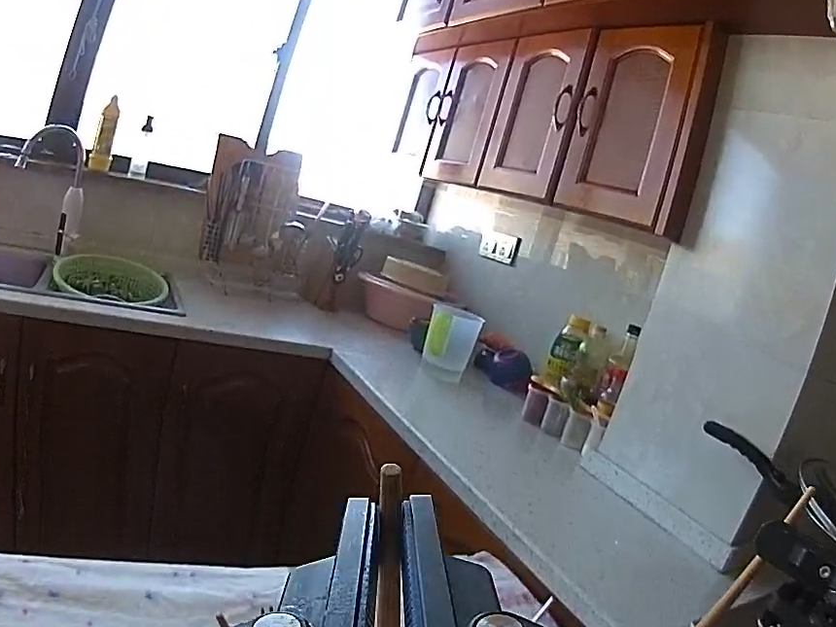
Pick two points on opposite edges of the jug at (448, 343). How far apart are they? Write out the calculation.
Physical size ≈ 15.1 cm
Edge pixels: (440, 370), (460, 309)
Size in the image = √((460 - 440)² + (370 - 309)²) = 64 px
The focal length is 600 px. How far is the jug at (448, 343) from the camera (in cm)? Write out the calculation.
Depth = focal length × physical size / size in the image = 600 × 15.1 / 64 = 141.6 cm
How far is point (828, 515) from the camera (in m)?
0.559
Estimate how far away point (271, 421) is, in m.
1.429
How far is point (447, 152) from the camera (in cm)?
161.6
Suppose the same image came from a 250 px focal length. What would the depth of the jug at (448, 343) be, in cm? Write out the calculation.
Depth = focal length × physical size / size in the image = 250 × 15.1 / 64 = 59.0 cm
